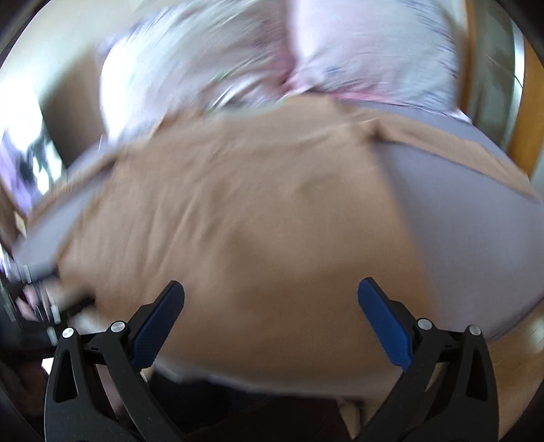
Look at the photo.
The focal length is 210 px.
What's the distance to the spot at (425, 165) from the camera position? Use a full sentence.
The distance between the lens and the spot at (425, 165) is 8.7 inches.
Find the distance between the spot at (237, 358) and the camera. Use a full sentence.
The depth at the spot at (237, 358) is 4.3 inches.
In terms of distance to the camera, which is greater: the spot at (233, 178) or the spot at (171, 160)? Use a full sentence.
Looking at the spot at (233, 178) and the spot at (171, 160), the one further back is the spot at (171, 160).
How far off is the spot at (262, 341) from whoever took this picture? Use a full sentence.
The picture puts the spot at (262, 341) at a depth of 4.5 inches.
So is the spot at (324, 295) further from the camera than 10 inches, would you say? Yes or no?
no
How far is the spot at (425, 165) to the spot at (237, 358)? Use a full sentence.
Measured point to point, the spot at (425, 165) and the spot at (237, 358) are 11.9 inches apart.
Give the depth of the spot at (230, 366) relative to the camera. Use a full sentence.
The spot at (230, 366) sits 4.2 inches from the camera.
